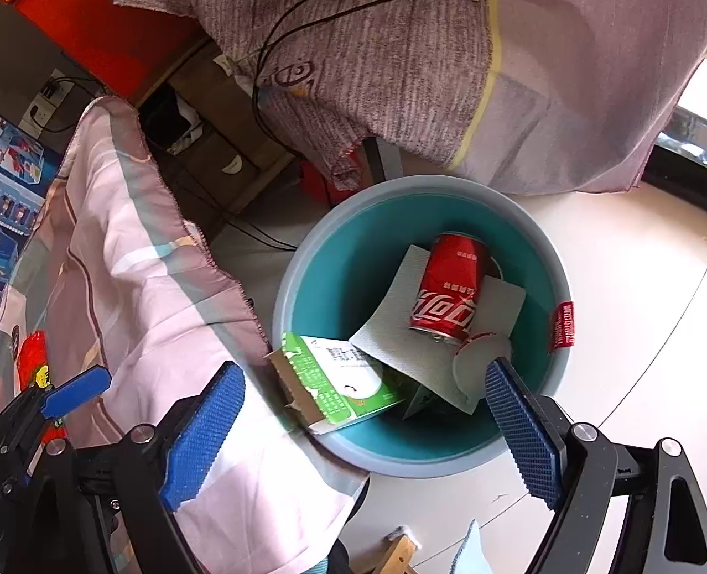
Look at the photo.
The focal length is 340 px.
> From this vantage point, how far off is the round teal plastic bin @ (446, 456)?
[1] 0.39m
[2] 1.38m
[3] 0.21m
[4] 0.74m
[3]
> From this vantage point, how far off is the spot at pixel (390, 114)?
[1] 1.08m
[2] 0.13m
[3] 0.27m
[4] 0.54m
[3]
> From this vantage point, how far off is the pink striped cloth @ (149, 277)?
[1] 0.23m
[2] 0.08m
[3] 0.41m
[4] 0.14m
[1]
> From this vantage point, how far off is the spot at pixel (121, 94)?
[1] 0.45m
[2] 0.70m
[1]
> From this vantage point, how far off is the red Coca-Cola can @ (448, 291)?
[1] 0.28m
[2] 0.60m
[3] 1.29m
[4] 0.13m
[1]
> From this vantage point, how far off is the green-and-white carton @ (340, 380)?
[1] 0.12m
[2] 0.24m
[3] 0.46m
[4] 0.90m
[2]
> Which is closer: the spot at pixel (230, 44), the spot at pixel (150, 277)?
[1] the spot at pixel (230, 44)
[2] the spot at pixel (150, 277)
[2]
